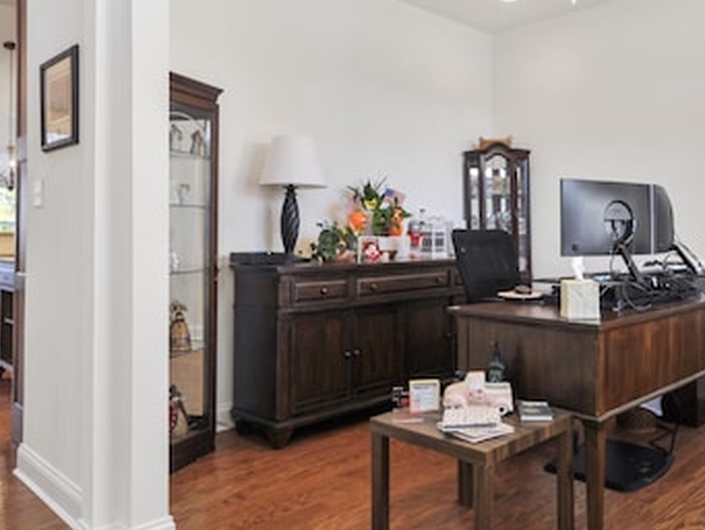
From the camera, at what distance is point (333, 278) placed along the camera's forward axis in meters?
3.62

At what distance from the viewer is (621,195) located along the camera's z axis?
2.77 m

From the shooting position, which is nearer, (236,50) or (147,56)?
(147,56)

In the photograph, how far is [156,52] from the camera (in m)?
2.25

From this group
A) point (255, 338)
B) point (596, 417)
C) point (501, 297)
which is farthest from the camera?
point (255, 338)

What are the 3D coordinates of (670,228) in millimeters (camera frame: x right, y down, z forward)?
(1713, -192, 3142)

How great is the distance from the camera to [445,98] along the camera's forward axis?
5.04 m

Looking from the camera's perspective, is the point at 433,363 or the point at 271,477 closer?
the point at 271,477

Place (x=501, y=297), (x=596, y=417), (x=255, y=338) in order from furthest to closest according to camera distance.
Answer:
(x=255, y=338), (x=501, y=297), (x=596, y=417)

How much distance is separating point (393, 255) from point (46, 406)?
2160 mm

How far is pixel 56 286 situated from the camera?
9.00ft

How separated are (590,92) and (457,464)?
3.18 meters

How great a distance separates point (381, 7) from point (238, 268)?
229 cm

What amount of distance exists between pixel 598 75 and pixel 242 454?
363cm

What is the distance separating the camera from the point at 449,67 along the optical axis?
5.06m

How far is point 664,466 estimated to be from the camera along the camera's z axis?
2.87 metres

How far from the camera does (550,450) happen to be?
324 cm

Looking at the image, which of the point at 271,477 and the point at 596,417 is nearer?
the point at 596,417

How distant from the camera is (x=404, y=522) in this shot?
8.31 ft

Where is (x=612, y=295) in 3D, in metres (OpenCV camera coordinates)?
(1.22, 0.14, 2.79)

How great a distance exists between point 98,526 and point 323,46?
3.14m

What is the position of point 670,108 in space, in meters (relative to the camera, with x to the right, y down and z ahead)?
(2.28, -1.12, 4.14)

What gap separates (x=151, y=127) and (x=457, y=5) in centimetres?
327
